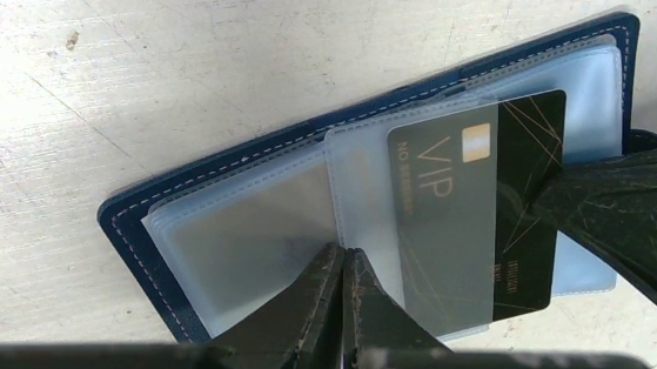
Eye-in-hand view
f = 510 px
If an object at the centre and the black card at pixel (470, 192) were listed from right to left, would the black card at pixel (470, 192) be listed before or after the centre object?
=> before
Sliding the camera sideways to get the black card at pixel (470, 192) out of the shot quickest, which way should it move, left or right?
=> left
